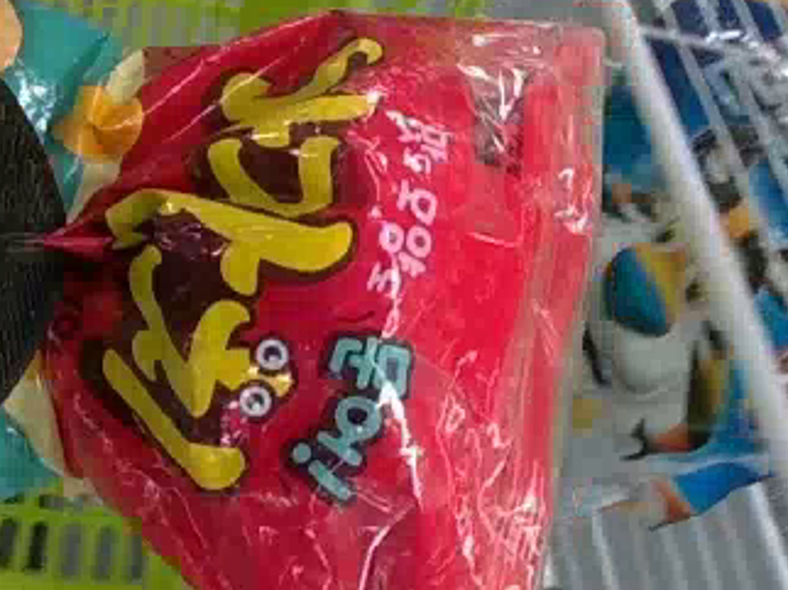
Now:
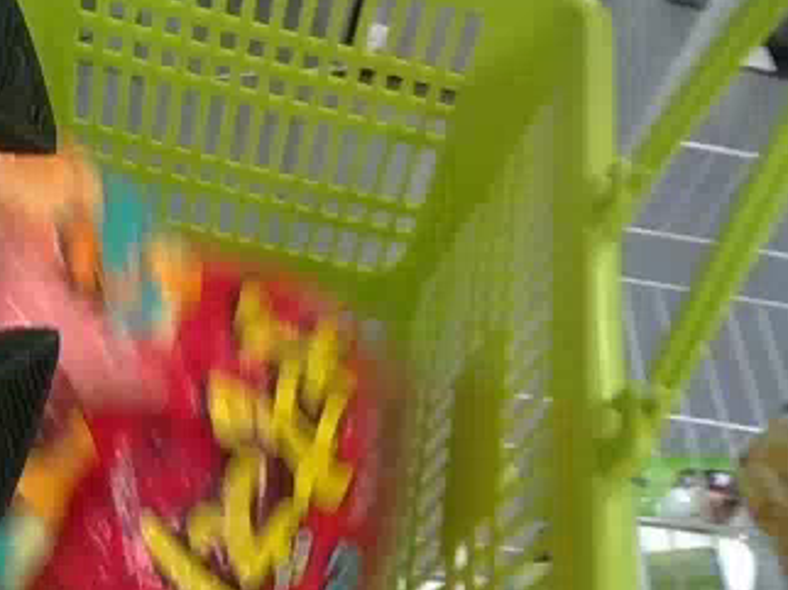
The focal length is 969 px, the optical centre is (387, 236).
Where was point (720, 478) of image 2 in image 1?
hidden
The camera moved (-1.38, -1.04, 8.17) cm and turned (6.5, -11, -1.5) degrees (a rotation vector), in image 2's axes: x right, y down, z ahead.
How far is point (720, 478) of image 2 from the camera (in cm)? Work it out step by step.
Same point in image 1: hidden, so can't triangulate
Depth by eye ≈ 78.2 cm
